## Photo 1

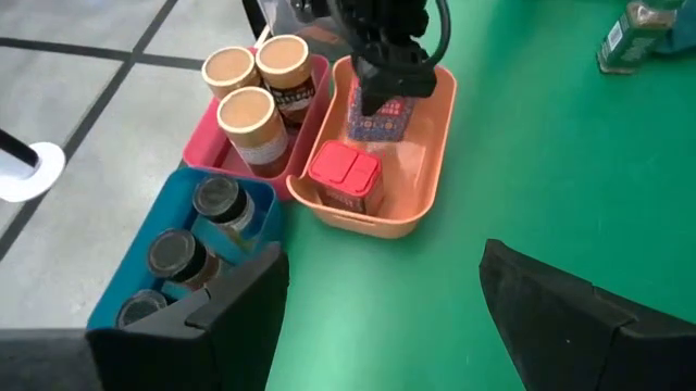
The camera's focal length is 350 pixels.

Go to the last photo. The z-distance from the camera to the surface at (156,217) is 37.9 cm.
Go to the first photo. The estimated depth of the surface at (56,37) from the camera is 207.4 cm.
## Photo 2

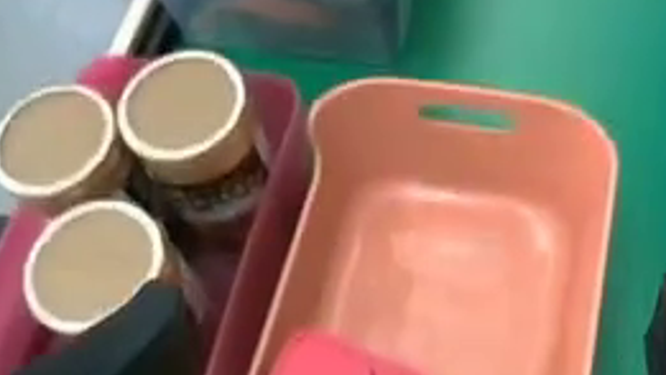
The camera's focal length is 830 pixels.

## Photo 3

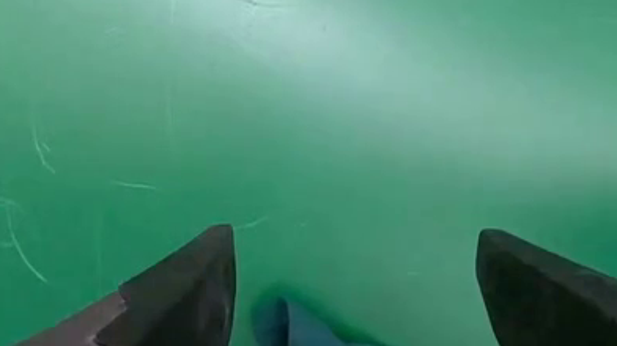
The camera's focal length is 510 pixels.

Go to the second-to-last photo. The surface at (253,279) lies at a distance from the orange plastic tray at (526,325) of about 13.8 cm.
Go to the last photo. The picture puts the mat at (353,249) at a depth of 25.8 cm.
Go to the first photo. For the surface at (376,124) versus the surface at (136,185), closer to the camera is the surface at (376,124).
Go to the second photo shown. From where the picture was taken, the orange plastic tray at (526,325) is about 40.8 cm away.
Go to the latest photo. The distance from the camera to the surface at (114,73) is 24.2 cm.
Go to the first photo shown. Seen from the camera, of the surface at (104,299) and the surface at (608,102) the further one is the surface at (608,102).
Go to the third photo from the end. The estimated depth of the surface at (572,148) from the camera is 42.7 cm.
